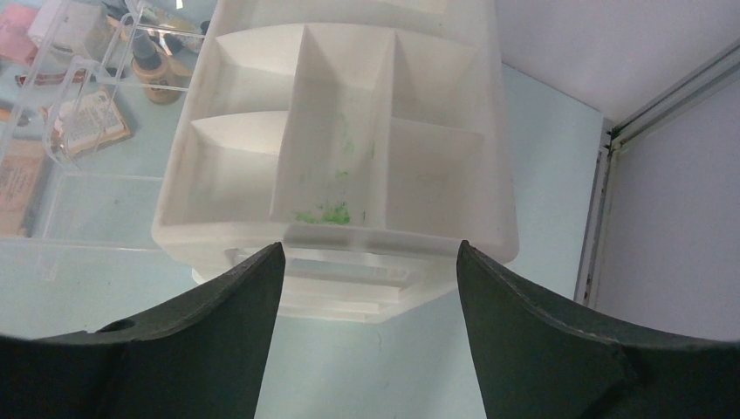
Determine whether pixel (340, 308) is located at a distance greater than 0.18 meters from the camera. Yes or no? Yes
Determine whether pixel (172, 73) is located at a distance greater than 0.59 meters from the camera. Yes or no? No
Determine whether pixel (178, 22) is located at a distance greater than 0.3 meters from the camera. Yes or no? Yes
Determine whether pixel (634, 78) is located at a distance greater than 0.9 meters from the camera. Yes or no? No
Determine whether pixel (551, 278) is located at a distance greater than 0.33 meters from the camera. Yes or no? Yes
Determine whether pixel (42, 106) is located at a distance greater than 0.6 meters from the camera. Yes or no? No
